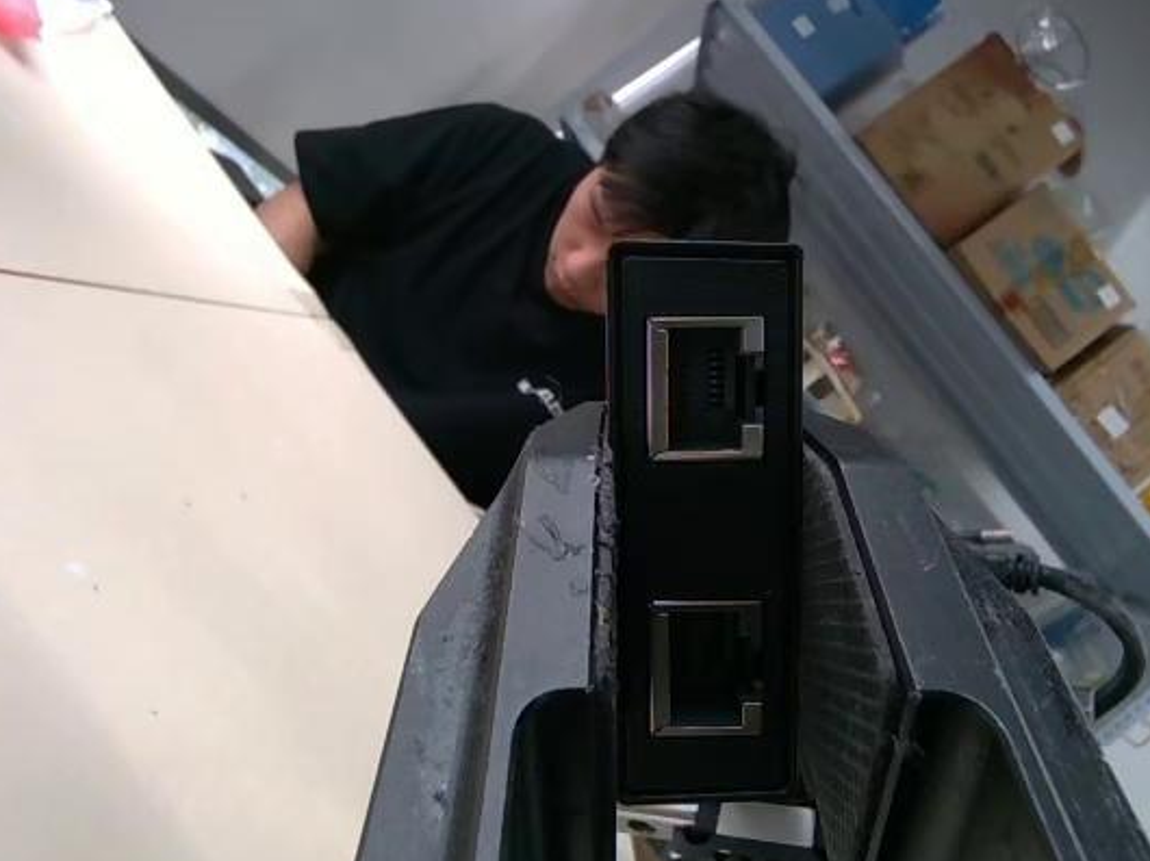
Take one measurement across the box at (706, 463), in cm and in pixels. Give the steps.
Physical size ≈ 5.5 cm
Edges: (705, 243), (709, 799)
Size in pixels = sqrt((709 - 705)^2 + (799 - 243)^2) = 556 px
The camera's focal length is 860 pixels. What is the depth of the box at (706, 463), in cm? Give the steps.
Depth = focal length * physical size / size in pixels = 860 * 5.5 / 556 = 8.5 cm
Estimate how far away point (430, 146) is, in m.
0.875
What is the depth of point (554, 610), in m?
0.064
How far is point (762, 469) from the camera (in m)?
0.083
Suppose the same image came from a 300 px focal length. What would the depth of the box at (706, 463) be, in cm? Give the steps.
Depth = focal length * physical size / size in pixels = 300 * 5.5 / 556 = 3.0 cm
